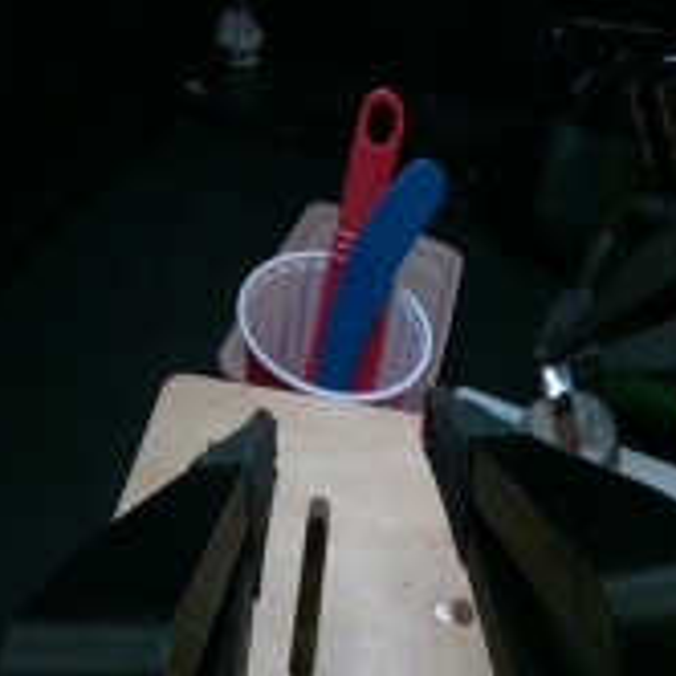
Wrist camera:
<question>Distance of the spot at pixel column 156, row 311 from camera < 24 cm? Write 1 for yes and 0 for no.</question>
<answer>0</answer>
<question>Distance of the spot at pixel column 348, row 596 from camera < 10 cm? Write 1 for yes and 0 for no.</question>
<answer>0</answer>
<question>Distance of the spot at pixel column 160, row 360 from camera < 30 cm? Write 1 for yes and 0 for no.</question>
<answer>0</answer>
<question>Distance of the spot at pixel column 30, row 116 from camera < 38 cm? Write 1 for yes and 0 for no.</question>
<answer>0</answer>
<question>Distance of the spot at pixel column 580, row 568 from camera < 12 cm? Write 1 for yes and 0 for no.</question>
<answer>1</answer>
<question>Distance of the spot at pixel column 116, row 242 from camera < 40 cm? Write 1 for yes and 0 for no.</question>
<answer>0</answer>
